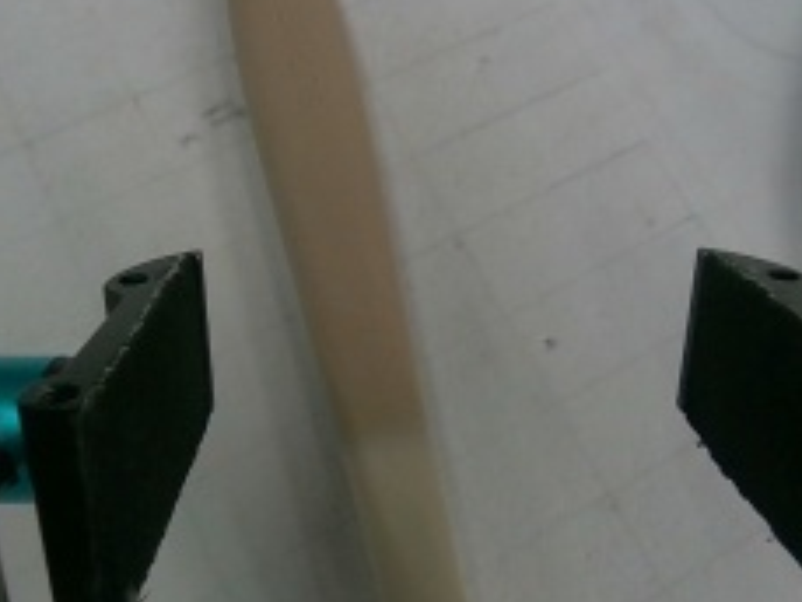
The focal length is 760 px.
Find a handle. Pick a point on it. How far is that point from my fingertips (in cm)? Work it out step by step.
Where the fingertips would meet: pixel (427, 316), depth ≈ 11.2 cm
Handle: pixel (334, 183), depth ≈ 14.9 cm
Forward = object depth − fingertip depth = 14.9 − 11.2 = 3.7 cm
Right of the fingertips ≈ -1.5 cm
Down from the fingertips ≈ -2.4 cm
Distance = √(forward² + right² + down²) = √(3.7² + (-1.5)² + (-2.4)²) = 4.7 cm
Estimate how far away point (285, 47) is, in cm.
15.6
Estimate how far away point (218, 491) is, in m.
0.137
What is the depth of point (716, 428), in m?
0.100
